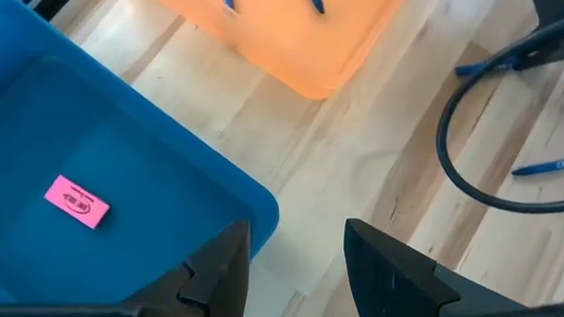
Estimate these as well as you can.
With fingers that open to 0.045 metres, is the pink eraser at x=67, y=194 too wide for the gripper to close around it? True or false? False.
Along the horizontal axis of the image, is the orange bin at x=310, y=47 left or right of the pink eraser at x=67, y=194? right
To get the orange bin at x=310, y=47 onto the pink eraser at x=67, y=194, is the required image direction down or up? down
